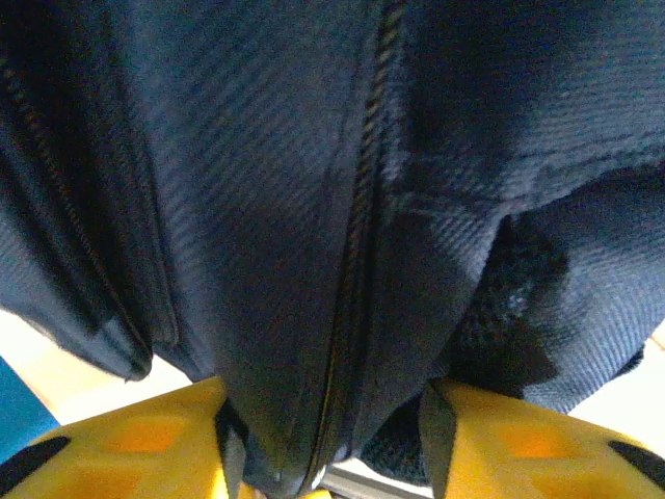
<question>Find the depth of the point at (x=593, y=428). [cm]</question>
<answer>6.6 centimetres</answer>
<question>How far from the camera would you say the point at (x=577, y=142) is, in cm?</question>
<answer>6.4 centimetres</answer>
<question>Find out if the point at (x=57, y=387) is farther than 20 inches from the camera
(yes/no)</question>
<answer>Yes</answer>
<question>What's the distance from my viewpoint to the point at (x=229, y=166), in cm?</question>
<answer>6.2 centimetres</answer>
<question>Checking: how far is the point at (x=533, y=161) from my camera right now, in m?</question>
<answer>0.064 metres</answer>
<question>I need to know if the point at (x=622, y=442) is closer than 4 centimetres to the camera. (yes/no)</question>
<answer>No</answer>
